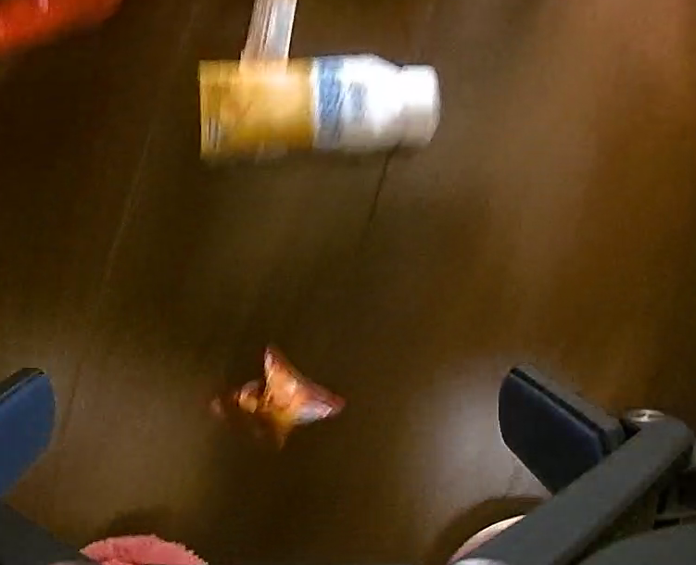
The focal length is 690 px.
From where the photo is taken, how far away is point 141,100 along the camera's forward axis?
1.363 feet

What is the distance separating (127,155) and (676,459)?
0.39m

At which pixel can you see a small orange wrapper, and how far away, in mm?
[275, 395], 414 mm

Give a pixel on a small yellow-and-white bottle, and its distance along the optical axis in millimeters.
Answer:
[318, 118], 401 millimeters

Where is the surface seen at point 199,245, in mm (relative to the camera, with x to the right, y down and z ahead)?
(-92, -22, 426)

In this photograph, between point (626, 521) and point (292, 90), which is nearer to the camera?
point (626, 521)

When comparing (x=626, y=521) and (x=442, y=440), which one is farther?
(x=442, y=440)

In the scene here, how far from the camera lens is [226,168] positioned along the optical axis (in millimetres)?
425

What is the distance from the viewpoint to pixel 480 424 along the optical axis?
0.45 metres

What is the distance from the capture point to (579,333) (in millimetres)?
451

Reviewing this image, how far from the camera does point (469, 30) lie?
43.2cm

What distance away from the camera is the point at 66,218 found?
417mm

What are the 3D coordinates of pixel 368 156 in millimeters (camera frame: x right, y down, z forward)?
(13, -78, 432)

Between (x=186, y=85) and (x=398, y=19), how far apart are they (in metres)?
0.14

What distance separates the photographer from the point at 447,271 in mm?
441

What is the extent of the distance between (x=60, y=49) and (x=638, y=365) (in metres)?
0.44

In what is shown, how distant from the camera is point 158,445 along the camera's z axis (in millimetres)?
431
